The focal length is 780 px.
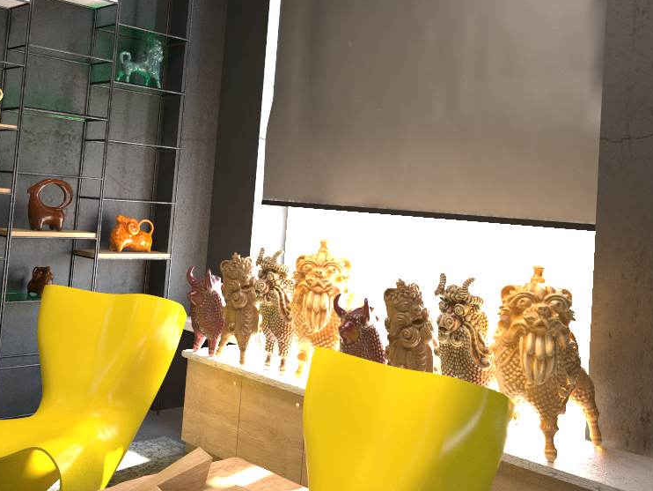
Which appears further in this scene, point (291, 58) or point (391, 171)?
point (291, 58)

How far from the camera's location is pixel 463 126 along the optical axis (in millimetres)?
3659

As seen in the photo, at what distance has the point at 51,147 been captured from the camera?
449cm

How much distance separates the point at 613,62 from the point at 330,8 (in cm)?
187

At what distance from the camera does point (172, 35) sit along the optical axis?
15.3ft

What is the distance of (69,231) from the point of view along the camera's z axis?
14.7 feet

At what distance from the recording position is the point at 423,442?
218cm

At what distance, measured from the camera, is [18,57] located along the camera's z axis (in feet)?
14.1

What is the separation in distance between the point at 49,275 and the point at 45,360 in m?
0.97

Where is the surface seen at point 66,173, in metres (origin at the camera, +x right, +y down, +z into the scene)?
(-1.51, -0.42, 4.57)

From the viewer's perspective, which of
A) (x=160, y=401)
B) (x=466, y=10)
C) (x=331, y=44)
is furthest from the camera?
(x=160, y=401)

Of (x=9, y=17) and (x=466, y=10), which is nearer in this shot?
(x=466, y=10)

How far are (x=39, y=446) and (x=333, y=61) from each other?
2.46 m

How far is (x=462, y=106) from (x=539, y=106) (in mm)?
421

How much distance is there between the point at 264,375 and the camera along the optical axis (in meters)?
3.70

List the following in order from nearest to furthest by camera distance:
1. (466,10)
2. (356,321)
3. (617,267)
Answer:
(617,267), (356,321), (466,10)

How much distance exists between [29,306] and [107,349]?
1.29m

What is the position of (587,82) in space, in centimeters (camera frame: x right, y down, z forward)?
(111, -69, 322)

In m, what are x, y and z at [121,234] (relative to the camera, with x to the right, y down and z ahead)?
(-1.20, -0.07, 4.66)

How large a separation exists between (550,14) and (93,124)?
2743 millimetres

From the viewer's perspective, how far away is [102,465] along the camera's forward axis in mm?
3198

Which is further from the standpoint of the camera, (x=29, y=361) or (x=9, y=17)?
(x=29, y=361)

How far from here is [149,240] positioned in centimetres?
478
